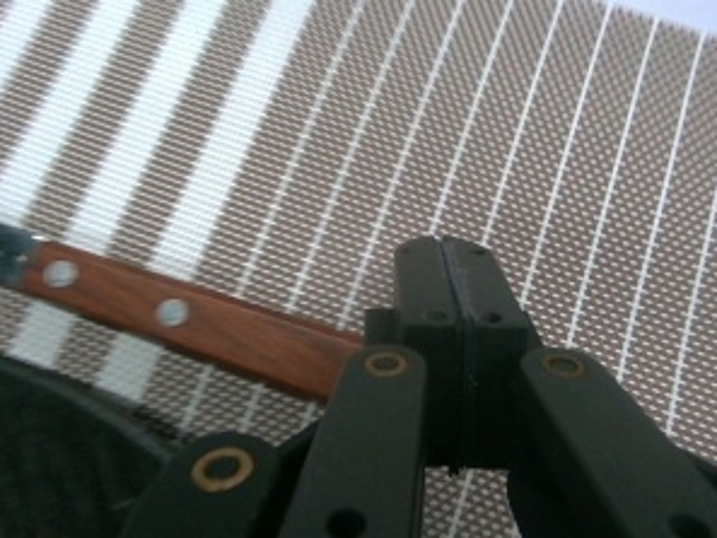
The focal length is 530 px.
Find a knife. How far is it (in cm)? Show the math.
Pixel: (276, 348)
Edge pixels: (101, 322), (120, 263)
Apparent size = √((120 - 101)² + (322 - 263)²) = 62 px
Real size ≈ 1.4 cm
Distance from the camera = focal length × real size / apparent size = 530 × 1.4 / 62 = 12.0 cm
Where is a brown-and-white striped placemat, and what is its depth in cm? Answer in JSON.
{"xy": [235, 119], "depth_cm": 13.5}
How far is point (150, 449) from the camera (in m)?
0.094
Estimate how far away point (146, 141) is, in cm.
13.4
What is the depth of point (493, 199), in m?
0.130
